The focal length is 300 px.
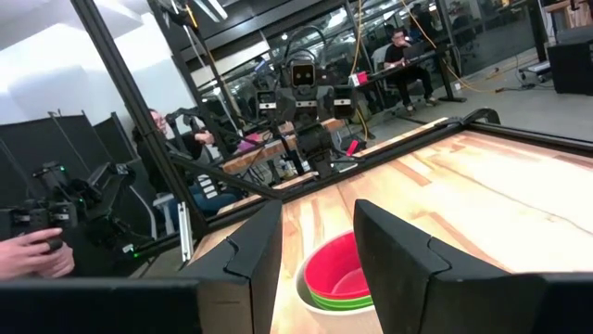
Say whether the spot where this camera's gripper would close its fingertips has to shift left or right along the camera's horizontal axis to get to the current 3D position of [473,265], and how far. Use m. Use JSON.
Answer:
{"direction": "right", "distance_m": 0.027}

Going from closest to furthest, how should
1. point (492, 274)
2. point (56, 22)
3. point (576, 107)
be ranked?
point (492, 274) < point (576, 107) < point (56, 22)

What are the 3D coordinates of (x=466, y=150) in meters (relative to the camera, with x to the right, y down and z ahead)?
(0.357, -0.031, 0.626)

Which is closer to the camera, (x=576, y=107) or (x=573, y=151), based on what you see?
(x=573, y=151)

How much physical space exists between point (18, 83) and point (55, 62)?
0.418 metres

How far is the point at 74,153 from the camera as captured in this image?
269.8 cm

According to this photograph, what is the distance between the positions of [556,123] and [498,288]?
310.9 cm

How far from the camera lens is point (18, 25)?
3.141 meters

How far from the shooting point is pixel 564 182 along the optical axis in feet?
1.335

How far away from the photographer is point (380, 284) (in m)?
0.084

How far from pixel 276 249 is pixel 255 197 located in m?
0.795

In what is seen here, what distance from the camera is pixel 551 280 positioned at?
36 mm

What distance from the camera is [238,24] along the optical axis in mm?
3780

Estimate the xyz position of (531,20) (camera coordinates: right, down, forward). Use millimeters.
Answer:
(2923, -1784, 3704)

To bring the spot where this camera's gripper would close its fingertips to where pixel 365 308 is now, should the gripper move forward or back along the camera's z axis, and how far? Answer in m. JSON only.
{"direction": "forward", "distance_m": 0.130}

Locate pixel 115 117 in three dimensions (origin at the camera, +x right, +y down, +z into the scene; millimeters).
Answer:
(-1914, -512, 3205)

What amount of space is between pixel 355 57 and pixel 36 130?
341.9 cm

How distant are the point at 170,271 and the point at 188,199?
0.180 metres

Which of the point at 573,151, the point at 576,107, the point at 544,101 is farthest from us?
the point at 544,101

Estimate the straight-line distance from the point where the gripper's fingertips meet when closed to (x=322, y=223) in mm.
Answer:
493

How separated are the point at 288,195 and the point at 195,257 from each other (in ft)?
0.872

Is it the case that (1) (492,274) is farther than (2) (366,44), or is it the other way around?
(2) (366,44)

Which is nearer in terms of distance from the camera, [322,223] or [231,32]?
[322,223]

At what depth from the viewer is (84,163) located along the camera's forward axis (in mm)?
2760

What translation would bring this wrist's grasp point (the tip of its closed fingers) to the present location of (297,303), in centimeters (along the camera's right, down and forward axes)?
(-0.7, 16.5, 29.1)

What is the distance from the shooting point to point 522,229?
14.07 inches

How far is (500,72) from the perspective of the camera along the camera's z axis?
4.111 metres
